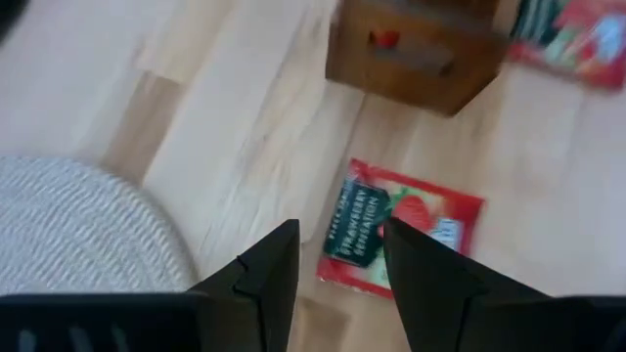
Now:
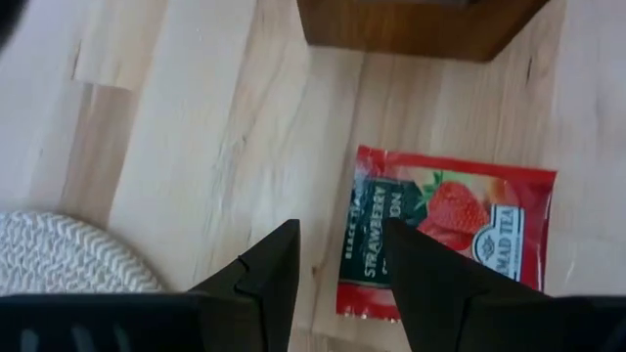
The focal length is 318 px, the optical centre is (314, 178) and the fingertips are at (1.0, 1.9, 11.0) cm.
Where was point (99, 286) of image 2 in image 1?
[128, 231]
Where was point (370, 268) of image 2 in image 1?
[346, 248]
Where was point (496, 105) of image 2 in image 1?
[451, 147]
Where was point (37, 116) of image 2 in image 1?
[98, 89]
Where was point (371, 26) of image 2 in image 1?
[373, 76]
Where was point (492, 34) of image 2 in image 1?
[453, 99]
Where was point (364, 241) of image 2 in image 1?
[344, 227]
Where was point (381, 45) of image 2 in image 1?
[378, 90]
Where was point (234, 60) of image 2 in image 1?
[267, 78]
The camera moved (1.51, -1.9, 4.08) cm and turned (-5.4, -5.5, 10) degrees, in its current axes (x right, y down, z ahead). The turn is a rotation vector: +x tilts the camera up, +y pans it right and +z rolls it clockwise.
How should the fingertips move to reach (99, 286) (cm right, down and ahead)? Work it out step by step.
Same point in image 1: (128, 231)
Lens distortion: small
With the camera's turn undone = (128, 231) rotated by (5.4, 5.5, -10) degrees = (178, 226)
Disparity in x = 178 − 99 = 79 px
Pixels from centre = 178 − 314 = -136 px
Depth = (focal length × move right − pixels from centre × move ahead) / disparity = (318 × 1.51 − (-136) × 4.08) / 79 = (480.18 − (-554.88)) / 79 = 1035.06 / 79 = 13.1 cm
Right of the camera ≈ -9.0 cm
Down from the camera ≈ 4.5 cm
From the fingertips = (right, down, depth) − fingertips = (-9.0, 4.5, 13.1) − (1.0, 1.9, 11.0) = (-10.0, 2.6, 2.1) cm
Would closing now pinch that exact spot? no
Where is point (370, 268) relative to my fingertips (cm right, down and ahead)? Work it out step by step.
Same point in image 1: (346, 248)
Lens distortion: small
With the camera's turn undone = (346, 248) rotated by (5.4, 5.5, -10) degrees = (386, 209)
Disparity in y = 209 − 268 = -59 px
Pixels from centre = 209 − 178 = 31 px
Depth = (focal length × move down − pixels from centre × move ahead) / disparity = (318 × (-1.9) − 31 × 4.08) / (-59) = (-604.2 − 126.48) / (-59) = -730.68 / (-59) = 12.4 cm
Right of the camera = (x − centre x) × depth / focal length = (370 − 314) × 12.4 / 318 = 2.2 cm
Down from the camera = (y − centre y) × depth / focal length = (268 − 178) × 12.4 / 318 = 3.5 cm
From the fingertips = (right, down, depth) − fingertips = (2.2, 3.5, 12.4) − (1.0, 1.9, 11.0) = (1.2, 1.6, 1.4) cm
Would closing now pinch that exact spot? no
